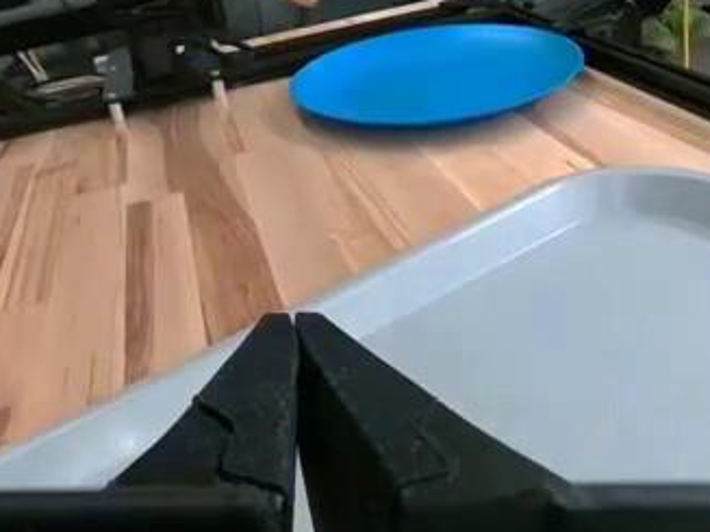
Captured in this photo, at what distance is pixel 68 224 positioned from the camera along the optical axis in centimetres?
49.2

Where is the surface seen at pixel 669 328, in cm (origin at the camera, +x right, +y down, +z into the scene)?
(13.8, 2.7, 34.5)

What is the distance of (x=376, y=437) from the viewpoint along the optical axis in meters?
0.069

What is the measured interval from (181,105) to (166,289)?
0.335 metres

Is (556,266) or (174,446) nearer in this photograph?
(174,446)

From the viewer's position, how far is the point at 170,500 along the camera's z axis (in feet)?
0.116

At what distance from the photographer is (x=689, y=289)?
368mm

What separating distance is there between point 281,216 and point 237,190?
5.7 cm

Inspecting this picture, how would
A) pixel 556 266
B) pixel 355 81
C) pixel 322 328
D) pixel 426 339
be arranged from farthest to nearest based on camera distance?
pixel 355 81 > pixel 556 266 > pixel 426 339 > pixel 322 328

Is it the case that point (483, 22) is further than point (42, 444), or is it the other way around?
point (483, 22)

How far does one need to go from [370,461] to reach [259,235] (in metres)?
0.392

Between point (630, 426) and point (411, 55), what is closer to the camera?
point (630, 426)

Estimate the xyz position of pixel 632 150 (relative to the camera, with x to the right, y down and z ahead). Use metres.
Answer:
(0.181, -0.077, 0.500)

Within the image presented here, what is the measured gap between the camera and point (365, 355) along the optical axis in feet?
0.298

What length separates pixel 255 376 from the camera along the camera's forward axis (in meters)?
0.081

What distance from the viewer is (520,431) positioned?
0.989 feet

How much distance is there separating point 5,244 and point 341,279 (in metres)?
0.254

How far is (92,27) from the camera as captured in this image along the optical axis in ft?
3.149

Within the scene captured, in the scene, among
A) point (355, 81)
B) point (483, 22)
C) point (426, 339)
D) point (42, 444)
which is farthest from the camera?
point (483, 22)

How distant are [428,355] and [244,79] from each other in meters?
0.464

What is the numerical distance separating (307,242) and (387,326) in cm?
10.0

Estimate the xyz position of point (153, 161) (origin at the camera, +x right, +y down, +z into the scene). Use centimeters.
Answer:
(-17.0, -8.7, 57.2)

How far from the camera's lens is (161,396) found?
308mm
